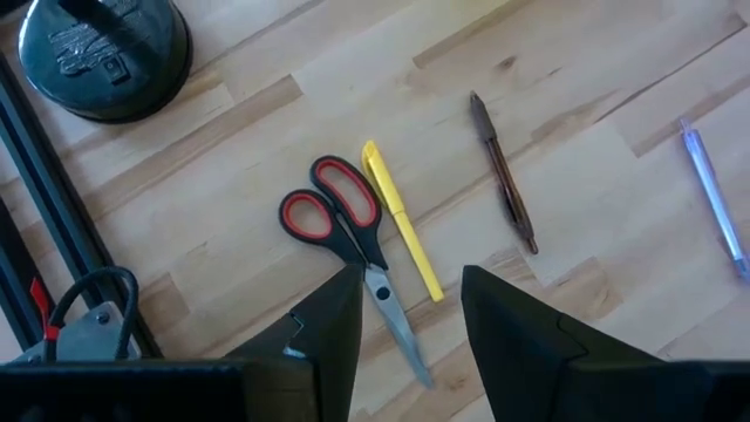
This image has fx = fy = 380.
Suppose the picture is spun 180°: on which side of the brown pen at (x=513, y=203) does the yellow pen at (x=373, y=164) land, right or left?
right
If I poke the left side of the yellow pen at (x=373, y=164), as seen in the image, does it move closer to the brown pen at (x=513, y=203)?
yes
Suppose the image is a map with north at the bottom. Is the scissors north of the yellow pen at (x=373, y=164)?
yes
